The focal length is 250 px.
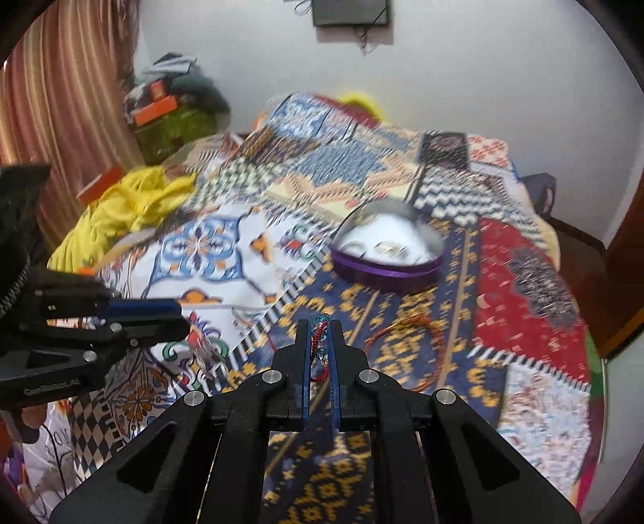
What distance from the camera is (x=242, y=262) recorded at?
227 mm

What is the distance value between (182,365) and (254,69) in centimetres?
167.7

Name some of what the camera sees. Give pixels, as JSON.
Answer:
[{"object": "orange beaded bracelet", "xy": [403, 323]}, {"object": "red cord bracelet", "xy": [316, 342]}]

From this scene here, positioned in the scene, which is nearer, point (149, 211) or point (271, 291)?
point (271, 291)

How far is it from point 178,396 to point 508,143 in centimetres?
162.5

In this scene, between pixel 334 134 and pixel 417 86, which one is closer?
pixel 334 134

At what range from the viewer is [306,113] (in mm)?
562

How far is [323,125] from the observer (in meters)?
0.55

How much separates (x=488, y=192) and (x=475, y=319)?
410mm

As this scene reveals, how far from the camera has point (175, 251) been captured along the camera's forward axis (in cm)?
20.9

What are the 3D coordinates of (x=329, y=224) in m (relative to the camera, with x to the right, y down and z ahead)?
(0.017, -0.046, 0.273)

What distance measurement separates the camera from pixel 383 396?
6.7cm

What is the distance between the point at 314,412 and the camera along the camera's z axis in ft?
0.46

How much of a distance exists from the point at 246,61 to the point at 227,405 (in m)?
1.75

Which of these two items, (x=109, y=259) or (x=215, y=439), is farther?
(x=109, y=259)

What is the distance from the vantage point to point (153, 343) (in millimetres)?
116

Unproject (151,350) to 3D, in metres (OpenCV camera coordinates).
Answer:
(-0.119, 0.061, 0.147)

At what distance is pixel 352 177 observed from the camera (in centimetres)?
31.1
